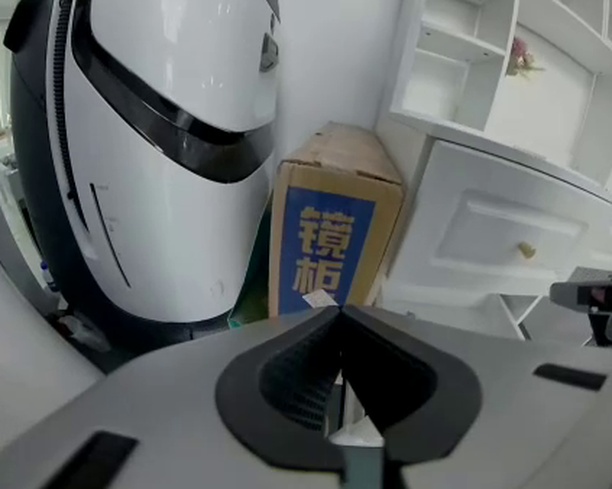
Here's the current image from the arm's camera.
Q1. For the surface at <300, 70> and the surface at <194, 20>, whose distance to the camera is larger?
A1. surface at <300, 70>

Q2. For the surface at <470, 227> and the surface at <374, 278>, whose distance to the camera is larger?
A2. surface at <374, 278>

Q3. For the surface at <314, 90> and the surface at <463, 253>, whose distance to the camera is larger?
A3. surface at <314, 90>

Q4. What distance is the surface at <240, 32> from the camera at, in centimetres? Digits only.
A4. 26.4

